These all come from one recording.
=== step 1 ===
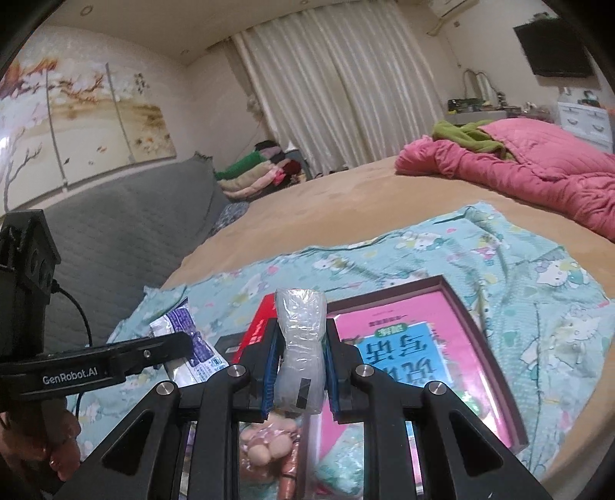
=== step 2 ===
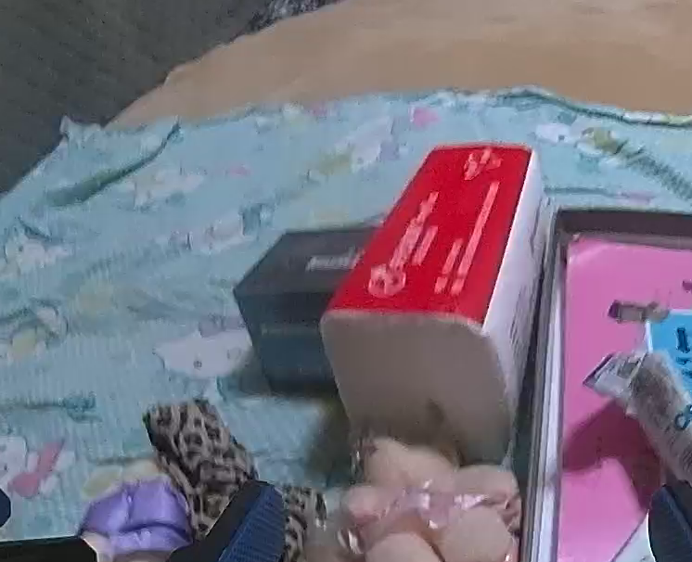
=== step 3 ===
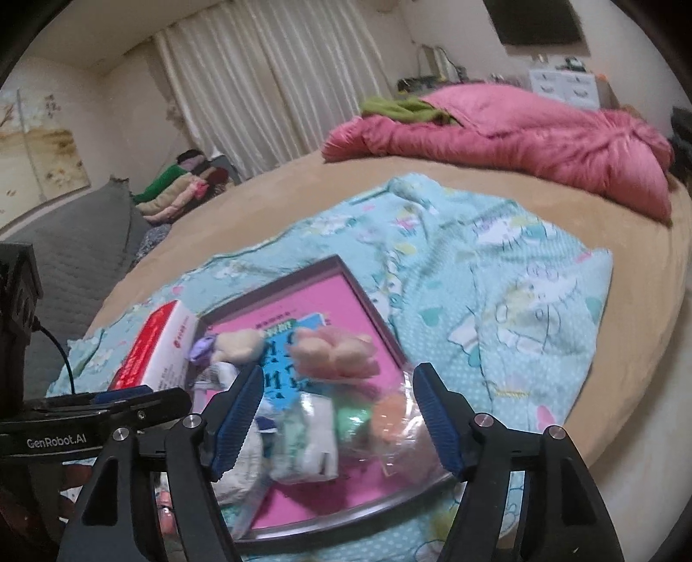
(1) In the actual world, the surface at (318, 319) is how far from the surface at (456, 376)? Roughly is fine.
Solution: about 17 centimeters
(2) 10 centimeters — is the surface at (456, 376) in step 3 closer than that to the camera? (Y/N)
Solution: N
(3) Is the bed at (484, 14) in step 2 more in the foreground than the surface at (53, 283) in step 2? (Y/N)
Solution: N
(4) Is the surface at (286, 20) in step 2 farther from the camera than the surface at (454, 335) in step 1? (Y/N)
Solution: Y
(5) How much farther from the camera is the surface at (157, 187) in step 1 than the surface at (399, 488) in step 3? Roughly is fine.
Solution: 100 centimeters
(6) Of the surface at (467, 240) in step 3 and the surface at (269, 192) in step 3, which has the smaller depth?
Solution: the surface at (467, 240) in step 3
